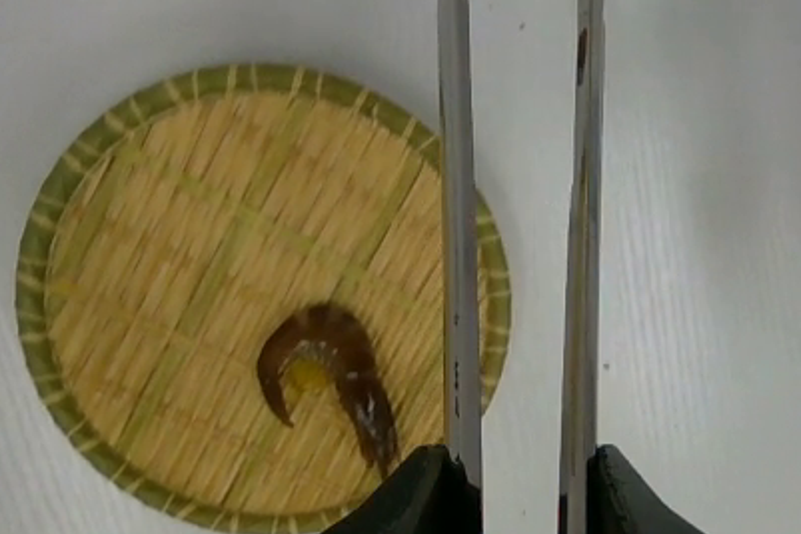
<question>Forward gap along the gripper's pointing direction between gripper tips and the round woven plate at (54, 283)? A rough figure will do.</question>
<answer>That'd be 12 centimeters.</answer>
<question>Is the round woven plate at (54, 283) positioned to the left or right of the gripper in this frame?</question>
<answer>Easy: left.</answer>
